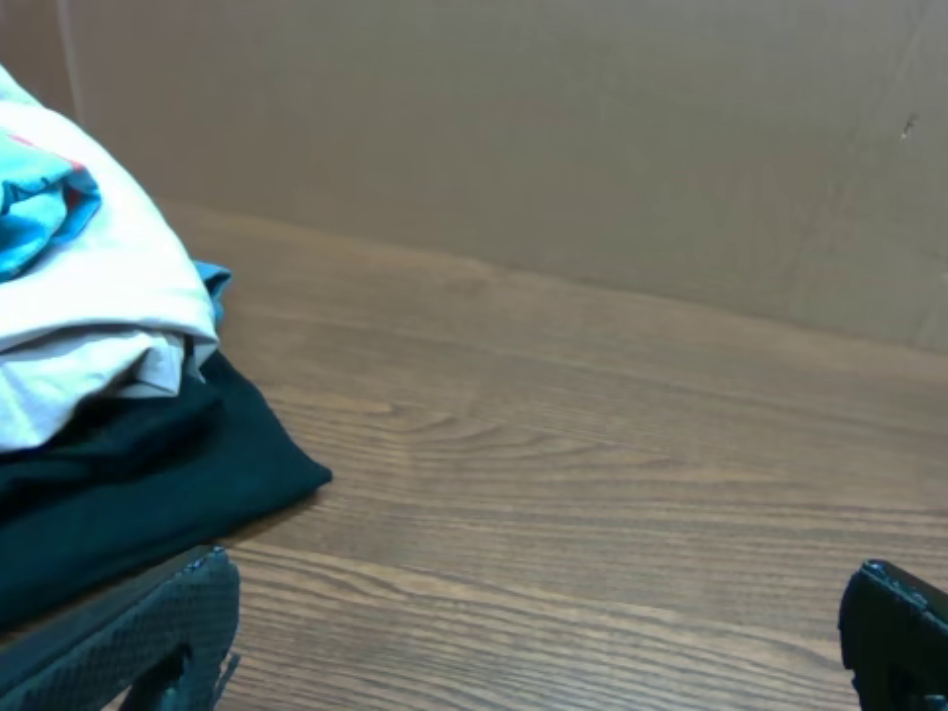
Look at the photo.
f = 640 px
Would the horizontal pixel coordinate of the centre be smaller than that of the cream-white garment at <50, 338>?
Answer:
No.
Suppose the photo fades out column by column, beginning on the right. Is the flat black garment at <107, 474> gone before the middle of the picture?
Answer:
No.
